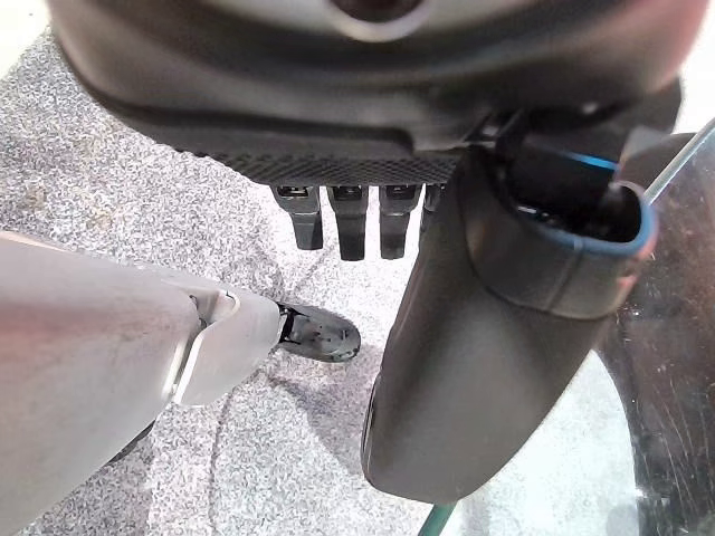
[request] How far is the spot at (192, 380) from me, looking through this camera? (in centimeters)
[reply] around 17.2 centimeters
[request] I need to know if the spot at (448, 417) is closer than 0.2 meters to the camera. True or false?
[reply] true
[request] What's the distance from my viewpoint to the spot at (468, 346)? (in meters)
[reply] around 0.061 meters
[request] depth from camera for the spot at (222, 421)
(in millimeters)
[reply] around 458 millimeters
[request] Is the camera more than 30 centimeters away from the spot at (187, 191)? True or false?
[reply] true
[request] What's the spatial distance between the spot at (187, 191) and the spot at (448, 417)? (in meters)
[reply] around 0.517 meters
